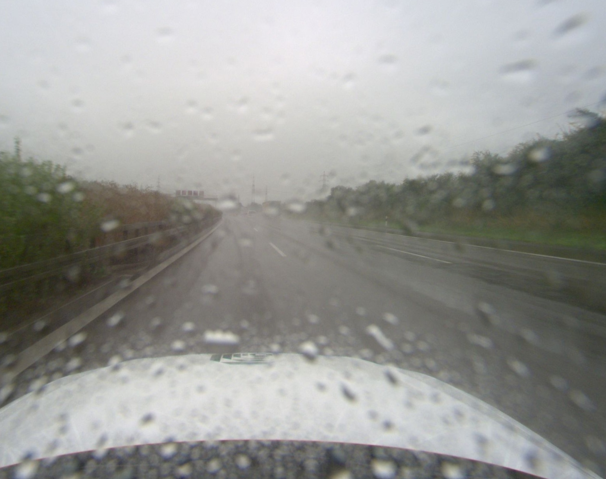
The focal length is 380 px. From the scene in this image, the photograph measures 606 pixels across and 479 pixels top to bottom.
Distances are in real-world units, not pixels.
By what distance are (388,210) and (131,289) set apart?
42.5m

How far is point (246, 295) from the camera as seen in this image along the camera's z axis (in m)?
6.97

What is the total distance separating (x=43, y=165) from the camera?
19.1 ft

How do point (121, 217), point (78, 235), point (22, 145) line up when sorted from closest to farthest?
point (22, 145) → point (78, 235) → point (121, 217)

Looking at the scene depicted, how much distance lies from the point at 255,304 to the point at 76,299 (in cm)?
291

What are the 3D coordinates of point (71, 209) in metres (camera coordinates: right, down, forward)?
(-4.14, -0.52, 6.11)

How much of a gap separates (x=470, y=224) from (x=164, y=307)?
2843 centimetres

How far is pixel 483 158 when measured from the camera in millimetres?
33462

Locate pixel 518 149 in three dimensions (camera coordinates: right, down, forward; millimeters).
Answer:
(14812, -6497, 29765)

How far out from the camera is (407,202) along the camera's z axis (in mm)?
46066

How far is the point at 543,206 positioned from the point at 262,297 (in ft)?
79.8

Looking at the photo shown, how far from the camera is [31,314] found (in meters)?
4.66

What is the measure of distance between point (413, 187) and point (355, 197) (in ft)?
46.9

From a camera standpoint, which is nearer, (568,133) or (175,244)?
(175,244)

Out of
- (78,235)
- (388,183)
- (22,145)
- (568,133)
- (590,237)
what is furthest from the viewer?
(388,183)

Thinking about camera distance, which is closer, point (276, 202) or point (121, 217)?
point (121, 217)

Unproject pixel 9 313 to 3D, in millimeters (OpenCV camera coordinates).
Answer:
(-3851, 967, 4447)

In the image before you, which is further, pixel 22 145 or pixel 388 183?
pixel 388 183

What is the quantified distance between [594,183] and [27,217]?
27744mm

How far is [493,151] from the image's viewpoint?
108 ft

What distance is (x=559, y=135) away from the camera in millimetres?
27077

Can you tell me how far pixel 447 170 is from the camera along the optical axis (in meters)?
41.4

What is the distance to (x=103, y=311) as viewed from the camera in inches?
218
